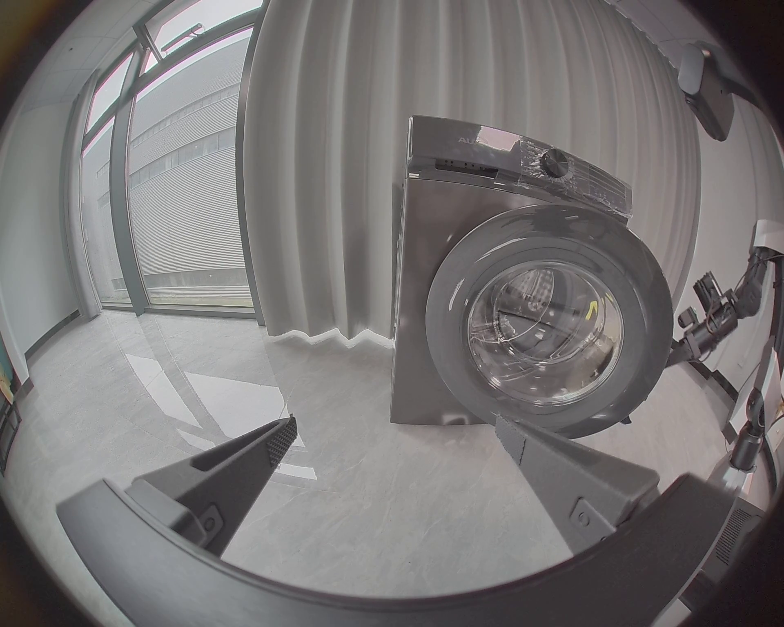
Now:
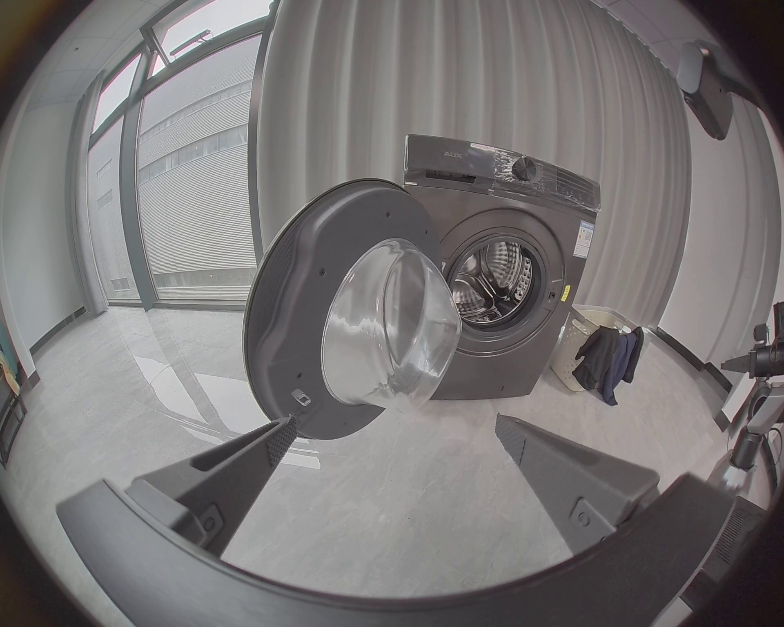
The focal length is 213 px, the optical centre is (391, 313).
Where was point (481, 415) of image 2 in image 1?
[490, 443]
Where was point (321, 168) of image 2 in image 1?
[313, 166]
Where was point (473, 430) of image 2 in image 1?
[481, 460]
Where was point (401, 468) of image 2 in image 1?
[402, 506]
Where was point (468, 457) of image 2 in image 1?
[476, 492]
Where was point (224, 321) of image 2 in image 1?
[215, 329]
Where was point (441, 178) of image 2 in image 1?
[454, 170]
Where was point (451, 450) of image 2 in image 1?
[457, 484]
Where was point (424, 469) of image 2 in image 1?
[427, 507]
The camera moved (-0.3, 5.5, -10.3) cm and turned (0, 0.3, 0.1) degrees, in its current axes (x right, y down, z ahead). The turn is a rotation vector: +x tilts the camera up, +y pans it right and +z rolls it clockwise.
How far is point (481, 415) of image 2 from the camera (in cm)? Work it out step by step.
Same point in image 1: (490, 443)
Lens distortion: too large to triangulate
Depth by eye ≈ 72.4 cm
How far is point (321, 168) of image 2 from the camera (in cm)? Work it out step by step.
Same point in image 1: (313, 166)
Lens distortion: too large to triangulate
Depth by eye ≈ 86.3 cm
